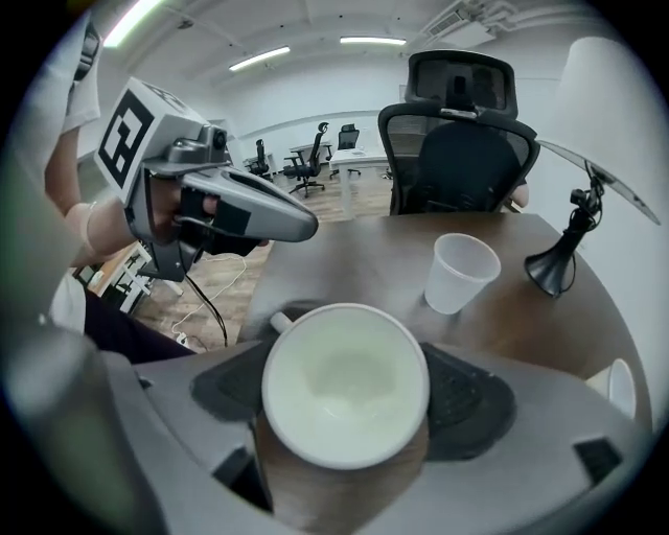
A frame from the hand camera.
**Compared with the desk @ (365,262), is the surface at (331,242) farther from the camera?**
Yes

**Looking at this photo, what's the depth of the surface at (267,130)? Measure in m.**
3.095 meters

**What's the camera's distance to the surface at (327,216)? Measure in m.**
1.962 meters

